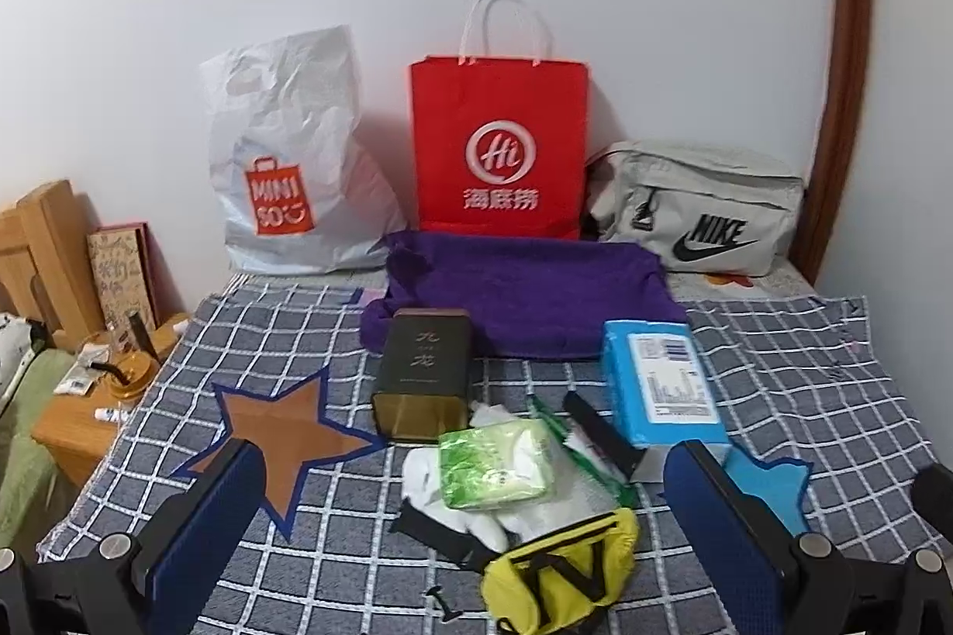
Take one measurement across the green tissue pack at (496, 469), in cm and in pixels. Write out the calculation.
Actual size ≈ 5.5 cm
Edges: (488, 425), (503, 505)
Size in pixels = √((503 - 488)² + (505 - 425)²) = 81 px
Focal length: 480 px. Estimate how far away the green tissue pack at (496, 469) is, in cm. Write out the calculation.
Distance = focal length × actual size / size in pixels = 480 × 5.5 / 81 = 32.6 cm
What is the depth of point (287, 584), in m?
0.287
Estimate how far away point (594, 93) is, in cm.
65.4
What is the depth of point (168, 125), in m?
0.666
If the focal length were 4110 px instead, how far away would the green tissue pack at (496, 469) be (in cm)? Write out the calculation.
Distance = focal length × actual size / size in pixels = 4110 × 5.5 / 81 = 279.1 cm
